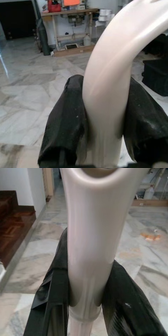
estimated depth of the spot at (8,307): 857 mm
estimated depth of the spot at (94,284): 67 mm
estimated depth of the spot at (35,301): 61 mm
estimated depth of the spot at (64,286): 63 mm
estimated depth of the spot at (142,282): 1068 mm
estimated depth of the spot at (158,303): 943 mm
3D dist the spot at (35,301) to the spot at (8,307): 968 mm
